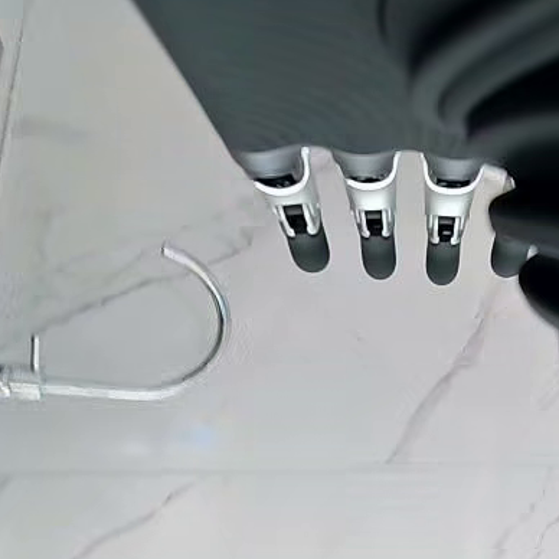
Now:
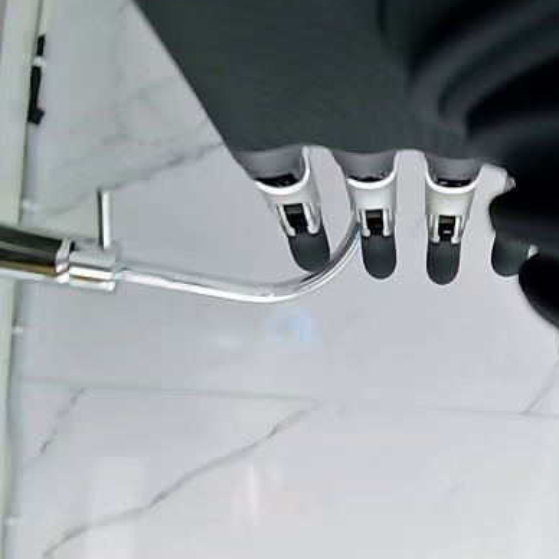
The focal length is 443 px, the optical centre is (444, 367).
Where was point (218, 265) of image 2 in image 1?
[119, 375]
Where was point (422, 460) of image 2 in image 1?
[302, 512]
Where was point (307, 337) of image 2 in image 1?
[194, 422]
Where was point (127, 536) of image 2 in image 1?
out of view
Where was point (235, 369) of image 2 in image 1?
[134, 452]
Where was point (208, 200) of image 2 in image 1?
[111, 331]
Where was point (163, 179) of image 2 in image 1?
[77, 320]
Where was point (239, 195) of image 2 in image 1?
[135, 324]
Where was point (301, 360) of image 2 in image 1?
[190, 440]
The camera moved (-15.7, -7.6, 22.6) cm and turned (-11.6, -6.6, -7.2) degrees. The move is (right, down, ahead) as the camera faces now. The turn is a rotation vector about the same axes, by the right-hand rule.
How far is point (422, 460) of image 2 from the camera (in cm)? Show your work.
In image 1: (302, 512)
Lens distortion: small
Corrected for the turn = (302, 512) rotated by (11.6, 6.6, 7.2) degrees = (351, 401)
Shift in x = 351 − 422 = -71 px
Pixels from centre = 351 − 444 = -93 px
Depth = (focal length × move right − pixels from centre × move ahead) / shift = (443 × (-15.7) − (-93) × 22.6) / (-71) = (-6955.1 − (-2101.8)) / (-71) = -4853.3 / (-71) = 68.4 cm
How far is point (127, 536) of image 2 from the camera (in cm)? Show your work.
In image 1: out of view, so can't triangulate
Depth ≈ 53.5 cm
